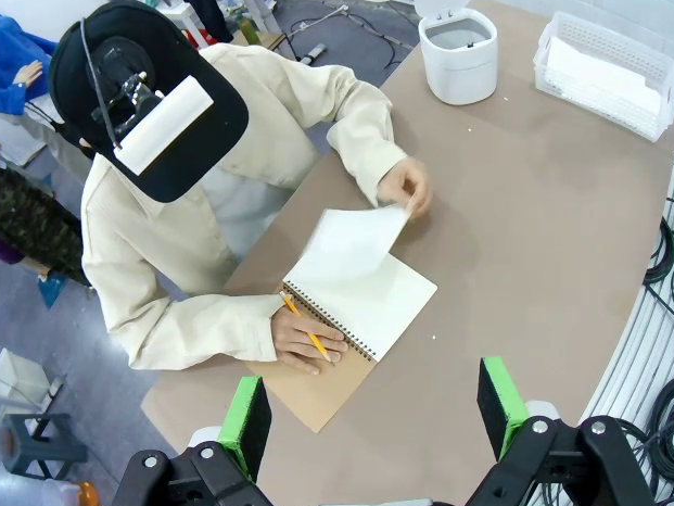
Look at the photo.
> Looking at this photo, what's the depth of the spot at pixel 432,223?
About 23.9 inches.
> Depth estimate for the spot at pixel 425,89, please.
About 28.2 inches.
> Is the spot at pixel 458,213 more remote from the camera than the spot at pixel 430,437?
Yep.
